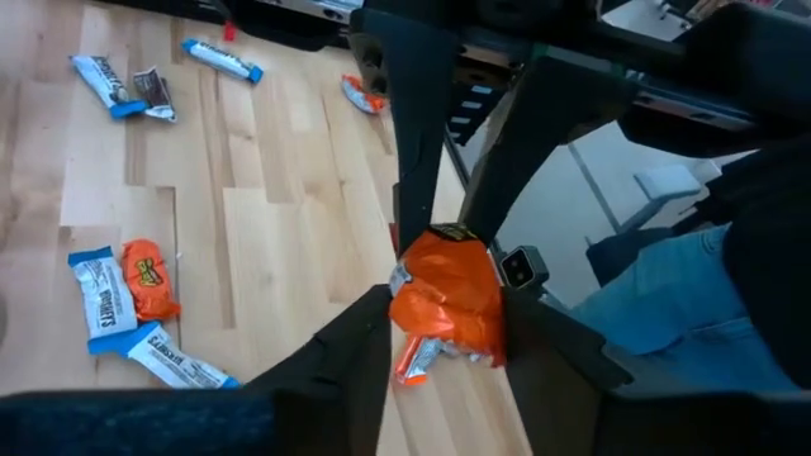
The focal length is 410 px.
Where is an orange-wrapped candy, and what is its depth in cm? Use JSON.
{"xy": [446, 290], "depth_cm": 10.2}
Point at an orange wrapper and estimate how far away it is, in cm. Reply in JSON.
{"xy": [142, 260], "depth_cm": 34.5}
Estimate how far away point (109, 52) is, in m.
0.46
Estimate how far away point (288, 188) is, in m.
0.46
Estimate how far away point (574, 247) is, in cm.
198.2
